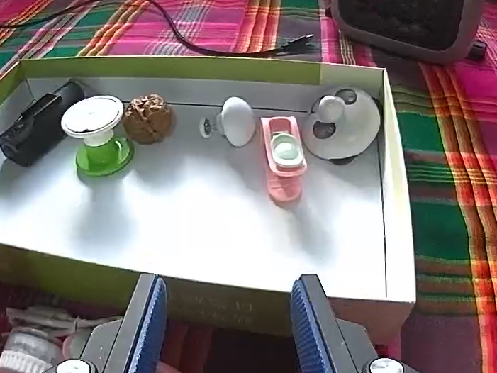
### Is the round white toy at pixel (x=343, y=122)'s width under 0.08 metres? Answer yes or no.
yes

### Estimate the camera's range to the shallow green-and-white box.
~0.209 metres

